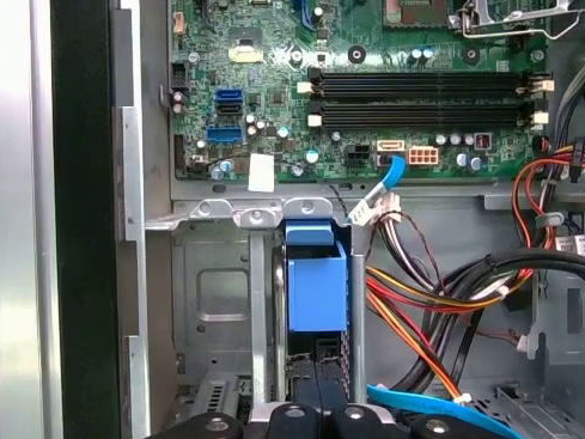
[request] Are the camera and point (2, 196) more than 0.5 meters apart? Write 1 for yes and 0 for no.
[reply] 0
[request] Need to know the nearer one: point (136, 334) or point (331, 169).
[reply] Of point (136, 334) and point (331, 169), the shallower in depth is point (136, 334).
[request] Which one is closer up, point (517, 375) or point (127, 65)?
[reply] Comparing point (517, 375) with point (127, 65), the nearer to the camera is point (127, 65).
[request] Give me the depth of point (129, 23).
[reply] The image puts point (129, 23) at a depth of 0.153 meters.
